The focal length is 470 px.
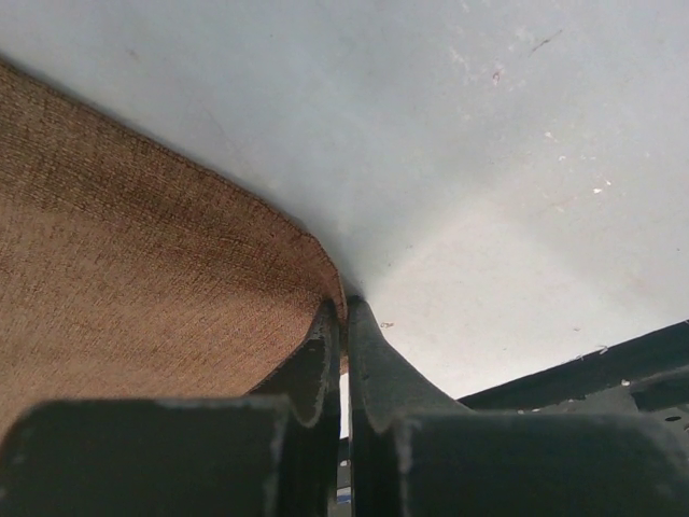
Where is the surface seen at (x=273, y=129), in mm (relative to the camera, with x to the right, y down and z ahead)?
(-15, -27, 97)

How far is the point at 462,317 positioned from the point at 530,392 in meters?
0.072

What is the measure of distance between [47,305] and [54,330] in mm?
17

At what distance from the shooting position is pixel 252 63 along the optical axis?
8.6 centimetres

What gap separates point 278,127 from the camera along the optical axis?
0.097 meters

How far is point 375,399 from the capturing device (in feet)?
0.247

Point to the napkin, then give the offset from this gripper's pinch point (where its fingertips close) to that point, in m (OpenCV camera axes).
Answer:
[74,248], offset (-0.072, -0.020, -0.026)

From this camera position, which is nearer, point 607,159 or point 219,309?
point 607,159

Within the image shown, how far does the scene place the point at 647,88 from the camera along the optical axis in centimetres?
8.8

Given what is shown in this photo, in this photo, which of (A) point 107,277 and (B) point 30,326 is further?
(B) point 30,326

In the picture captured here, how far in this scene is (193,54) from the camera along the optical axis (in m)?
0.085

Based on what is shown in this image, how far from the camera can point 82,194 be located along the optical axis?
0.108m

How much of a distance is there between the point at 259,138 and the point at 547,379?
159 mm

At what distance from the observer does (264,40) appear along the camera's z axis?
0.083m

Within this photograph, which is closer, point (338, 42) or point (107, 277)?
point (338, 42)

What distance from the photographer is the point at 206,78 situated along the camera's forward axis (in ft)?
0.291

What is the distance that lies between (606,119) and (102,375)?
19.4 cm

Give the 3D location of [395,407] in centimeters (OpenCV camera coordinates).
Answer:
(0.8, 2.3, 7.2)
